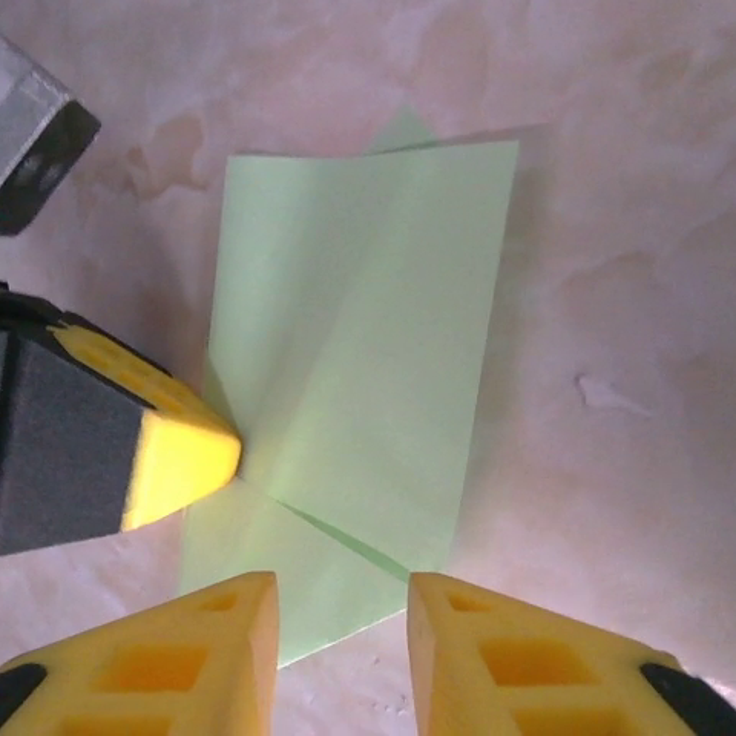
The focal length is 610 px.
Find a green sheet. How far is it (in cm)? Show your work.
Position in the image: (359, 261)
Opposite edges: (292, 660), (373, 156)
Size in the image = √((373 - 292)² + (660 - 156)²) = 510 px
Actual size ≈ 14.8 cm
Distance from the camera = focal length × actual size / size in the image = 610 × 14.8 / 510 = 17.7 cm
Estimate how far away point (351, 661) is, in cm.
17.0
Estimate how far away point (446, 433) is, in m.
0.15
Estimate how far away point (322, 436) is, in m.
0.17
